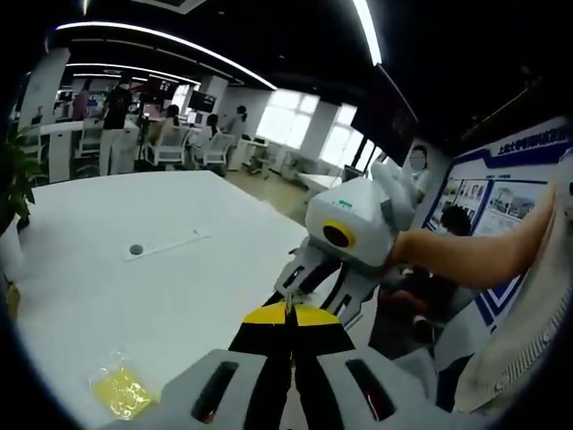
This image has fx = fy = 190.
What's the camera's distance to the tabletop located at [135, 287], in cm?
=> around 28.8 cm
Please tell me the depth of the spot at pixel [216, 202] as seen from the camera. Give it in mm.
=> around 802 mm
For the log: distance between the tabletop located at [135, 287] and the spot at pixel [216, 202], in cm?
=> around 55.5 cm
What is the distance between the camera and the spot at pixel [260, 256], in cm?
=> around 58.7 cm
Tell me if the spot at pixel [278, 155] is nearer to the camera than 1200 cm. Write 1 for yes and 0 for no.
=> 1
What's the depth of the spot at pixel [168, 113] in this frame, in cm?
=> around 194.0 cm
